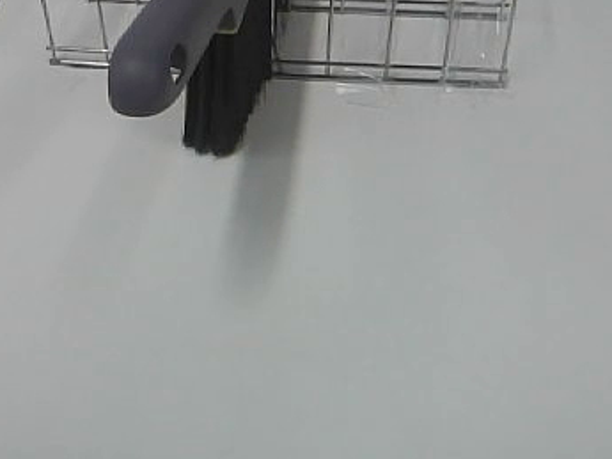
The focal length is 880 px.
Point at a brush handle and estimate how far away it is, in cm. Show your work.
Position in the image: (197, 4)
Edges: (151, 1), (207, 45)
Size in the image = sqrt((207 - 151)^2 + (45 - 1)^2) = 71 px
Real size ≈ 3.0 cm
Distance = focal length * real size / size in the image = 880 * 3.0 / 71 = 37.2 cm
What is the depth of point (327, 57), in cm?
58.9
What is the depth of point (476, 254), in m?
0.47
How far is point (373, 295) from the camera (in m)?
0.45
